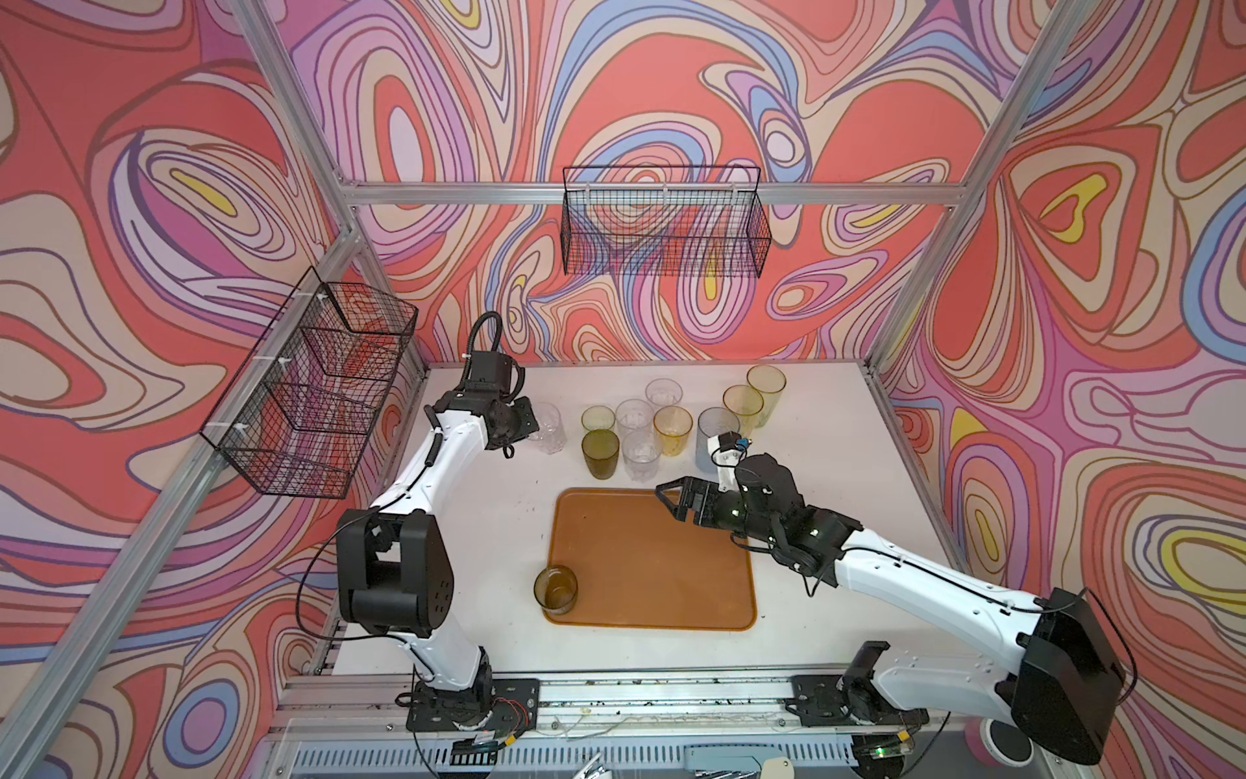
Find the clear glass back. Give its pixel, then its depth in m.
(661, 392), 1.125 m
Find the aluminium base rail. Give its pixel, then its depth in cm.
(353, 705), 76.7 cm
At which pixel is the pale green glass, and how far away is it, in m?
(594, 418), 1.038 m
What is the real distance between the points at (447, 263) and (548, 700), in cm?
87.6
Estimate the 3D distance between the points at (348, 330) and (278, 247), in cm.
17.8
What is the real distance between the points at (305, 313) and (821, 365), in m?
1.156
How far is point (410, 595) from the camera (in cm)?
46.2
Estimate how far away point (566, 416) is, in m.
1.055
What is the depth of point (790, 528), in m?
0.608
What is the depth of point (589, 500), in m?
0.980
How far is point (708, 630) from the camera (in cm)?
82.7
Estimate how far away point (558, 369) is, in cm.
127.5
